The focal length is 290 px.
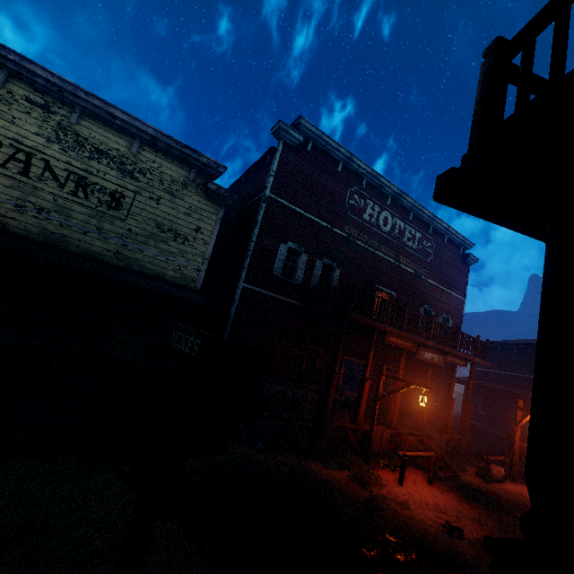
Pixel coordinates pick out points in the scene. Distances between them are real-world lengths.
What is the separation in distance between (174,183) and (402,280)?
41.6 feet

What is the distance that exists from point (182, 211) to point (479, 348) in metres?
15.4

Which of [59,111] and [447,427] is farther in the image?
[447,427]

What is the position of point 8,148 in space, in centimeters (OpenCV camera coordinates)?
(-763, -379, 786)

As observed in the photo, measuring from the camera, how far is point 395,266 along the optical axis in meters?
16.1

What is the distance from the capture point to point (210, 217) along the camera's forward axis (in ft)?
35.0

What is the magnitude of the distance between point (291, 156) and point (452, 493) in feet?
45.4

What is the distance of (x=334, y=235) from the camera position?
45.6 feet

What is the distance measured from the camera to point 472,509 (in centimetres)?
830

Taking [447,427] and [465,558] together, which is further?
[447,427]

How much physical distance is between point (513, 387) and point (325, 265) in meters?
16.5

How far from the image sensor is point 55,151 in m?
8.38

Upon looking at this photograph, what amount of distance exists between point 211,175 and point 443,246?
50.2 feet

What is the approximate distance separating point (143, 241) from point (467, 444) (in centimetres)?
1724

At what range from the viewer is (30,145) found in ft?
26.6

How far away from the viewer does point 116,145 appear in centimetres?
916

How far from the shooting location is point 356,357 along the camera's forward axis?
1440 cm

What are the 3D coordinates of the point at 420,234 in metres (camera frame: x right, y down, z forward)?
(8.06, -3.18, 17.38)

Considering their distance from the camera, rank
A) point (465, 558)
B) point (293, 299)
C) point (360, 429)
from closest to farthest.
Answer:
point (465, 558)
point (360, 429)
point (293, 299)

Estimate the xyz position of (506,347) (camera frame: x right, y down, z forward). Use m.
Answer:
(16.57, 4.57, 21.69)

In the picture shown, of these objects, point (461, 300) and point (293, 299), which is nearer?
point (293, 299)

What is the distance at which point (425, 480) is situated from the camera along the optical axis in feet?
31.8

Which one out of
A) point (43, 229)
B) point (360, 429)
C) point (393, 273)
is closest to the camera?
point (43, 229)
